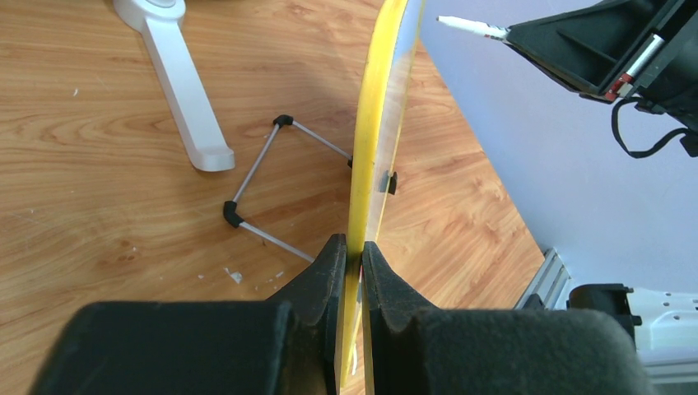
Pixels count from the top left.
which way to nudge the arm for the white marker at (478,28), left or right right
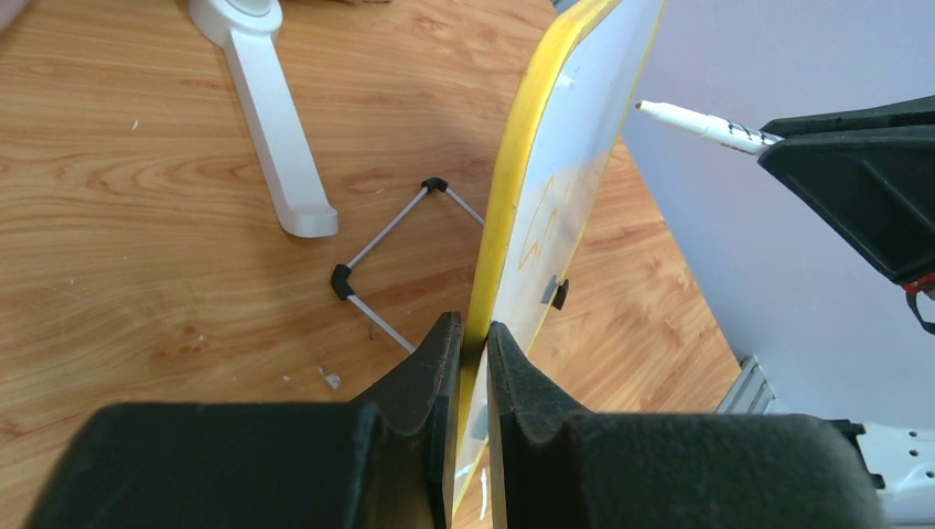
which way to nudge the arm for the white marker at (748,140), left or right right
